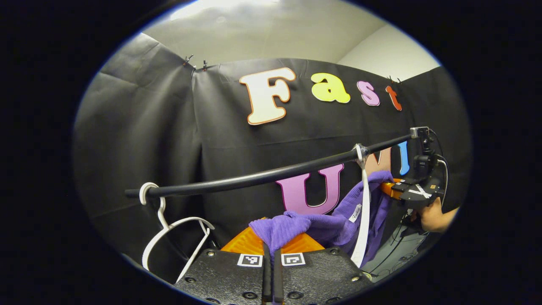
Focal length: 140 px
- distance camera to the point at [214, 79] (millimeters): 565
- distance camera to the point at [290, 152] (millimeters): 531
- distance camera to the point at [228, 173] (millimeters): 502
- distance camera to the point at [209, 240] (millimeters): 434
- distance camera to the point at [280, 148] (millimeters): 530
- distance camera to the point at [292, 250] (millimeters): 74
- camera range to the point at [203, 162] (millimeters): 498
